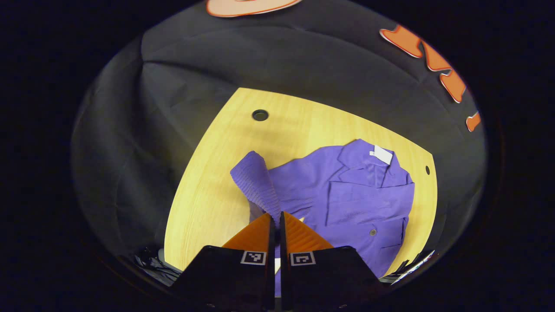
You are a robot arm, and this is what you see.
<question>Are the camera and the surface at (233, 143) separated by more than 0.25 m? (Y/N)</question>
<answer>Y</answer>
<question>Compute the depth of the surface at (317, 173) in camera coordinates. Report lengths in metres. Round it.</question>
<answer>0.37</answer>
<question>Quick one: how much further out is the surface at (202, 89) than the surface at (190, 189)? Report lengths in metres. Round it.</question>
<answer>0.17</answer>
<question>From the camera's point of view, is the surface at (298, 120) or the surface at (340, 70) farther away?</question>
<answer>surface at (298, 120)</answer>
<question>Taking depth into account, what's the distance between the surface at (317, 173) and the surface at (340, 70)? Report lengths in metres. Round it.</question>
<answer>0.35</answer>
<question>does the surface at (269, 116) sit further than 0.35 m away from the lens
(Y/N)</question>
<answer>Y</answer>
